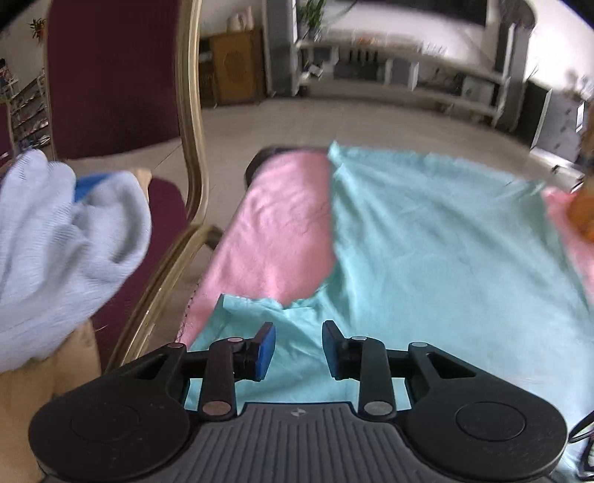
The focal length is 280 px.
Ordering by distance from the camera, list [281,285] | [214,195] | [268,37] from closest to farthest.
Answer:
[281,285] < [214,195] < [268,37]

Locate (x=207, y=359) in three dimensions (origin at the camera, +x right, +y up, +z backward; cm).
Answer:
(-3.2, -3.4, -8.6)

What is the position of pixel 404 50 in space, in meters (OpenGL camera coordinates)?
(0.758, 1.521, -1.469)

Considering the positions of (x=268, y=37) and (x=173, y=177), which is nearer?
(x=173, y=177)

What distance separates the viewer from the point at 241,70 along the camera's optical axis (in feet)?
5.370

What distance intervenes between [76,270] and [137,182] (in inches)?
4.94

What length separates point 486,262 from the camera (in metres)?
0.267

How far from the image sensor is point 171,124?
0.302 metres

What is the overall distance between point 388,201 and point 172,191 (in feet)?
0.901

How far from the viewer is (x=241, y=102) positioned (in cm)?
183.2

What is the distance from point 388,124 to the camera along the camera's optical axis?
156.7 centimetres

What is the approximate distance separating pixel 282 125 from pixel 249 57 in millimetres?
684

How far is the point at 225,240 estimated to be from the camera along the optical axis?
304mm

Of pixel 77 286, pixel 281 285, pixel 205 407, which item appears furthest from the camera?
pixel 281 285

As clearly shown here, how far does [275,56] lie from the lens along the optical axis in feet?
5.451

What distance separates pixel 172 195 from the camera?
308 mm

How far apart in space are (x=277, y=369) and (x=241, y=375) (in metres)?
0.107

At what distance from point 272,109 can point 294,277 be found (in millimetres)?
1860

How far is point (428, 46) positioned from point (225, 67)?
155.2 cm

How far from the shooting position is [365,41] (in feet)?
5.048

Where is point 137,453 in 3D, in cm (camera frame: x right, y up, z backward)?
(-3.4, -4.1, -4.0)

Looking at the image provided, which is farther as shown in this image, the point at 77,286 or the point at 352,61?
the point at 352,61

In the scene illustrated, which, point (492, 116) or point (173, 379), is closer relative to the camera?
point (173, 379)
